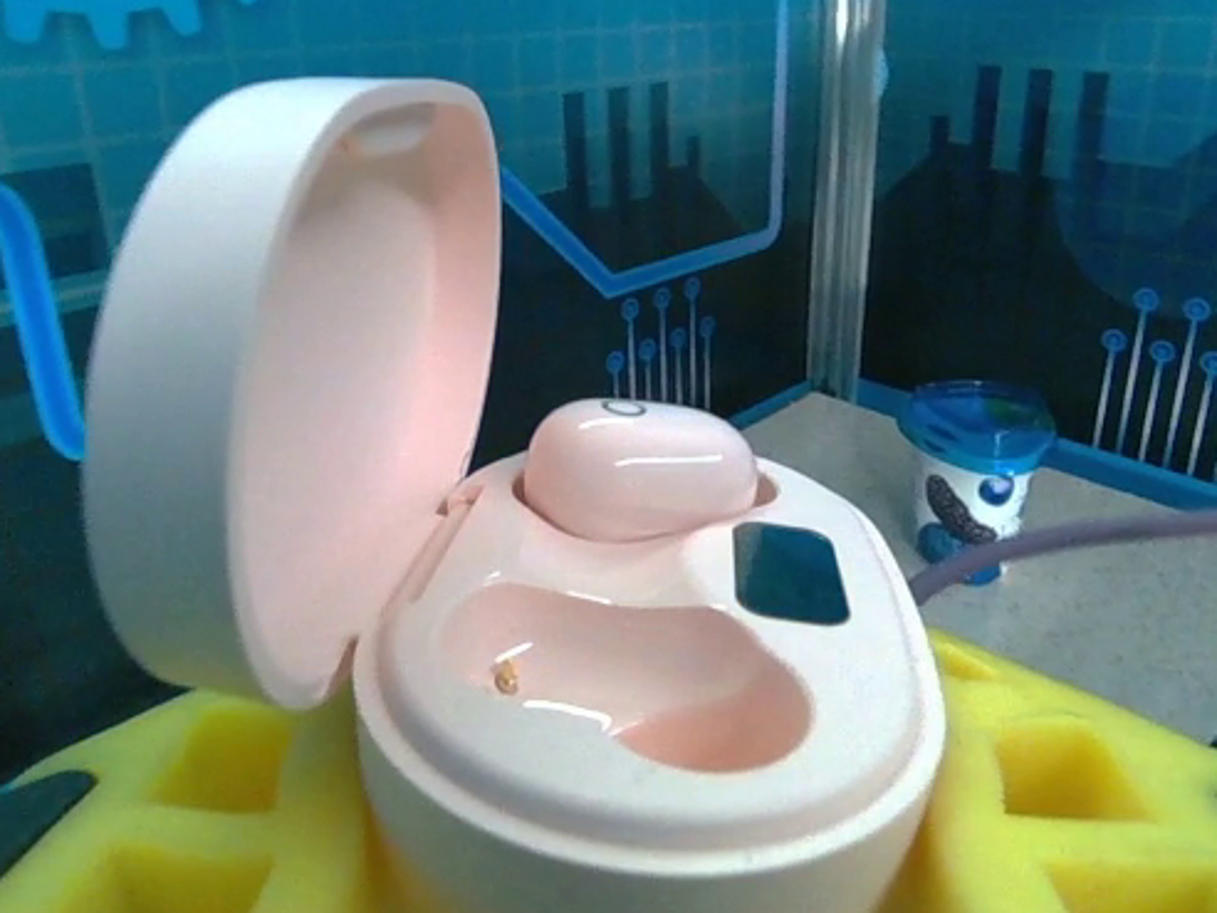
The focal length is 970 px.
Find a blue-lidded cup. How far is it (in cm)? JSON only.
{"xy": [980, 439], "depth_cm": 58.0}
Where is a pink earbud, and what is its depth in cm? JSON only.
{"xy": [624, 471], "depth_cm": 8.1}
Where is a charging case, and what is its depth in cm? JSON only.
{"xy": [683, 726], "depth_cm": 6.4}
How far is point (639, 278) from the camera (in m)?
0.755
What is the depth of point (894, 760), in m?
0.055
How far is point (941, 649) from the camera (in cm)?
7.7
